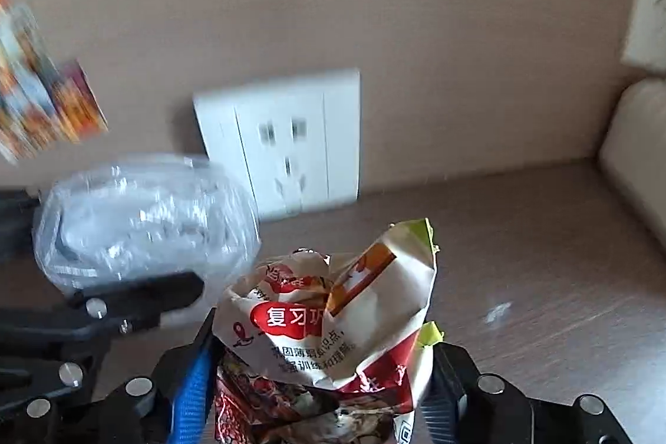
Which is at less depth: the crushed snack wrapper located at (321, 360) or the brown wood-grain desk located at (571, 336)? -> crushed snack wrapper
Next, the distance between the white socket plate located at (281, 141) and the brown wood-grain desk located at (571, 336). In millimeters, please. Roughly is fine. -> 190
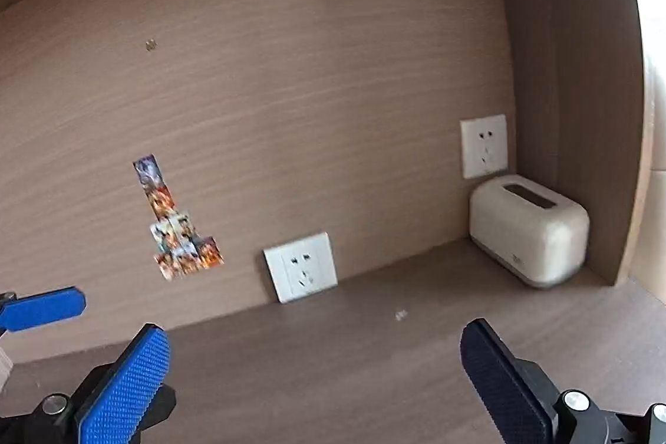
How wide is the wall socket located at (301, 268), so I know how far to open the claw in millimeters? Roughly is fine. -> 87
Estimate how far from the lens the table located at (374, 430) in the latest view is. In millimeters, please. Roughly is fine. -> 290
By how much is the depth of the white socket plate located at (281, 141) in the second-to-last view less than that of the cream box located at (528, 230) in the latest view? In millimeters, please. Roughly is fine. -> 195
